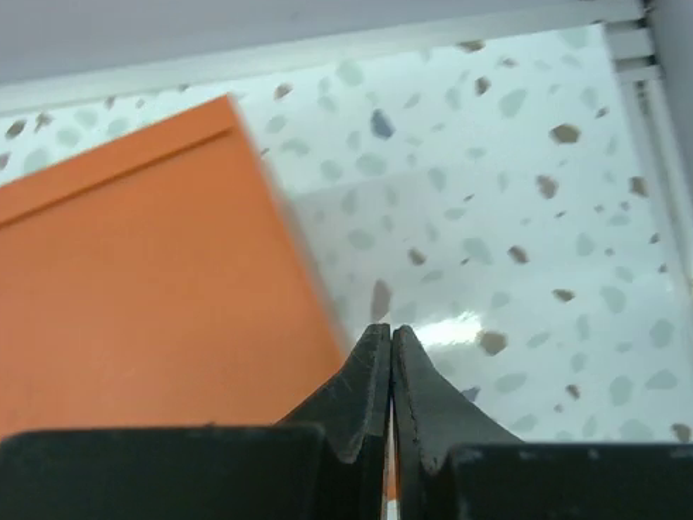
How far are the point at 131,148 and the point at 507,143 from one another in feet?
0.79

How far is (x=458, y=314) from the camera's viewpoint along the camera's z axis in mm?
347

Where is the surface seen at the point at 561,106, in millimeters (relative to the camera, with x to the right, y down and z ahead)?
(147, -105, 368)

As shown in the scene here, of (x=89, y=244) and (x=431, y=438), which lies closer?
(x=431, y=438)

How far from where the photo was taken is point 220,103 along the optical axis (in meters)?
0.22

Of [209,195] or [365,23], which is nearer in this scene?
[209,195]

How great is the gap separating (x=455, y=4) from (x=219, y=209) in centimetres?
25.8

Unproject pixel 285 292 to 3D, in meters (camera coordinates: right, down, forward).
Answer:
(-0.023, 0.012, 0.212)

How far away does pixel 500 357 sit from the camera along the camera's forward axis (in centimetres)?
34.1

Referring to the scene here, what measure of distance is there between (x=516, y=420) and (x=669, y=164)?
0.21 meters

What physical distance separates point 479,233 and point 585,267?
72 millimetres

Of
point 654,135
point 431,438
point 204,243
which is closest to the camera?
point 431,438

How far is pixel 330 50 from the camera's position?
0.39 m

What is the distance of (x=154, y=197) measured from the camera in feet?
0.72

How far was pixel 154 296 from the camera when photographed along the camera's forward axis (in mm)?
214

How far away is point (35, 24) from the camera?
343 mm

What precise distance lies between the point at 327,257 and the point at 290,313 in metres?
0.15

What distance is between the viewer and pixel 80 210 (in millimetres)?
220

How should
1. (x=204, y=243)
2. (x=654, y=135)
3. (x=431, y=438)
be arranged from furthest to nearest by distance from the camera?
(x=654, y=135) → (x=204, y=243) → (x=431, y=438)

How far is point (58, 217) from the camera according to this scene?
22.0 centimetres

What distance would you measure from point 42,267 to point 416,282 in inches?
8.20

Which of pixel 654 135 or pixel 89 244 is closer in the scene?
pixel 89 244

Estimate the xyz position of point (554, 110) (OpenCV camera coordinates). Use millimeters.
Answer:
(142, -102, 368)
